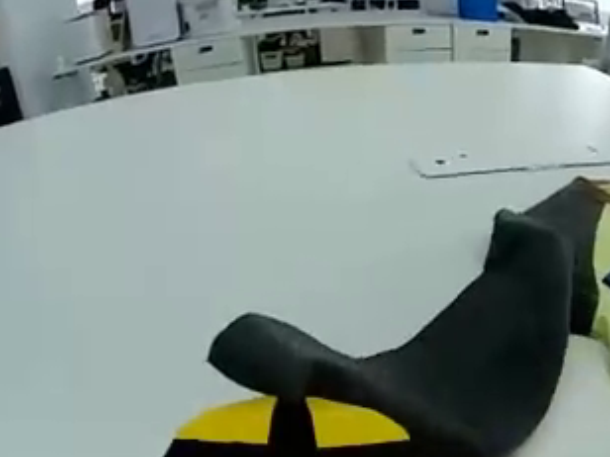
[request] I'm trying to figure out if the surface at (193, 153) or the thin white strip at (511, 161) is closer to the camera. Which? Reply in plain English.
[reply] Depth-wise, of the surface at (193, 153) and the thin white strip at (511, 161), the nearer is the thin white strip at (511, 161).
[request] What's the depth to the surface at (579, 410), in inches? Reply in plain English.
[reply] Along the camera's viewing axis, the surface at (579, 410) is 6.9 inches out.
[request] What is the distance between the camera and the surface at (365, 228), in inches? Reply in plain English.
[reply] By my estimate, the surface at (365, 228) is 13.5 inches from the camera.
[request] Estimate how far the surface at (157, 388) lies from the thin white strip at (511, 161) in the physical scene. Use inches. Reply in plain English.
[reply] The distance of the thin white strip at (511, 161) from the surface at (157, 388) is about 16.5 inches.
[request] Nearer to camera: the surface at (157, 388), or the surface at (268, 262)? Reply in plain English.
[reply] The nearer to the camera, of the surface at (157, 388) and the surface at (268, 262), is the surface at (157, 388).
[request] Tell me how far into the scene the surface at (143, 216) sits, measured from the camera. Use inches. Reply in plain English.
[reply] The estimated depth of the surface at (143, 216) from the camera is 15.6 inches.
